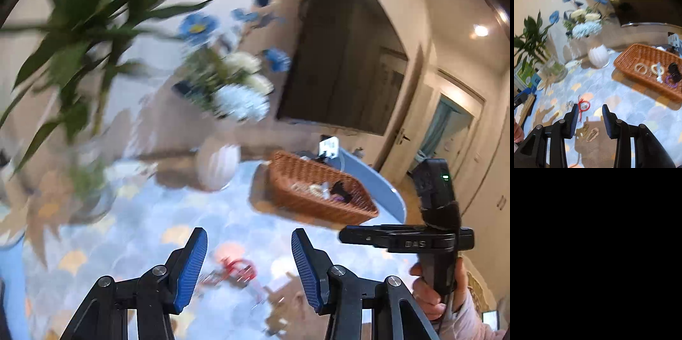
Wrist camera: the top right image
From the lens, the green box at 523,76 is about 429 millimeters away.
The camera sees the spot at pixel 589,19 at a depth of 210 millimeters.
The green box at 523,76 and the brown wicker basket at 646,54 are 829 millimeters apart.
